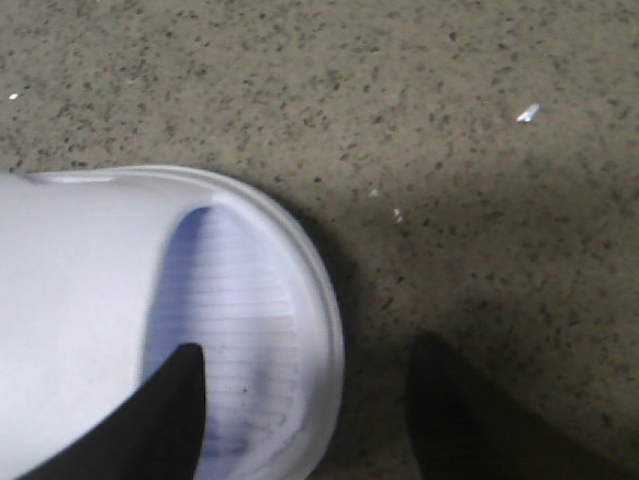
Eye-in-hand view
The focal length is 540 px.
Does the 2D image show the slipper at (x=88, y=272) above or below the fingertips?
above
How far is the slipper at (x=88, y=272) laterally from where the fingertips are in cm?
5.9 left
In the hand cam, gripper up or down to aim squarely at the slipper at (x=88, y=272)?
up
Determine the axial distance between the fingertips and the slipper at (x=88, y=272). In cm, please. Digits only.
3.3
